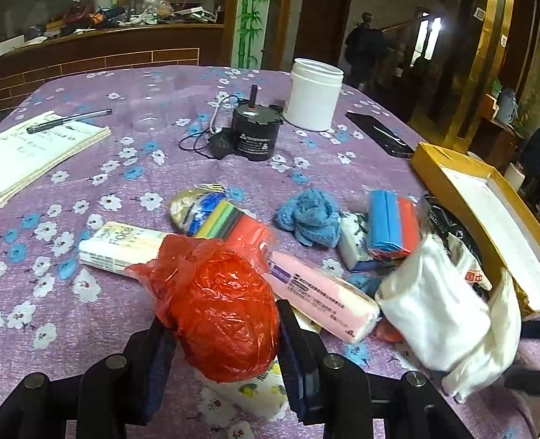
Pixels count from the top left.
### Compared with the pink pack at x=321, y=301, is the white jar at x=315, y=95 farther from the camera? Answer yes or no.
Yes

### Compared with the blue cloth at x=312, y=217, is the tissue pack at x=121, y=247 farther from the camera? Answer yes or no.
No

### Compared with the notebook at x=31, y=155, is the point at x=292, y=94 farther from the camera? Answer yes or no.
Yes

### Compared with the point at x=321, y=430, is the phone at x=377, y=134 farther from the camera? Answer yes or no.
Yes

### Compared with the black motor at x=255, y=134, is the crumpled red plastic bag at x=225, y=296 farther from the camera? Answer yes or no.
No

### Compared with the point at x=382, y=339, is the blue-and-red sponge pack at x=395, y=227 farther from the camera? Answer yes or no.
Yes

